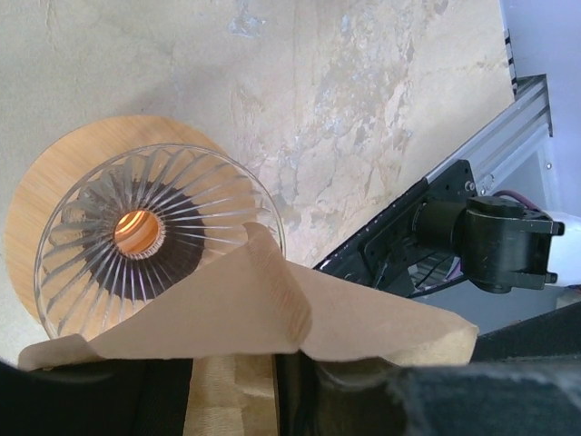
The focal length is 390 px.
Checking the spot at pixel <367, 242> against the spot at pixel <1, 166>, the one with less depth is the spot at pixel <1, 166>.
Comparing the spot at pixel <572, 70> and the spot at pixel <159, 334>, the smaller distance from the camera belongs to the spot at pixel <159, 334>.
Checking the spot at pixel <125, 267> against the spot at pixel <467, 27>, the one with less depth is the spot at pixel <125, 267>.
